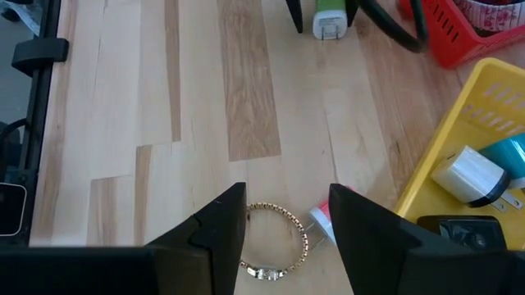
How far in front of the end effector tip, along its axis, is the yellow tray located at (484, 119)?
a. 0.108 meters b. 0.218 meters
a.
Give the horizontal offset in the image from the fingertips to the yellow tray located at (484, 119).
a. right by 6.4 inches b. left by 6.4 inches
a.
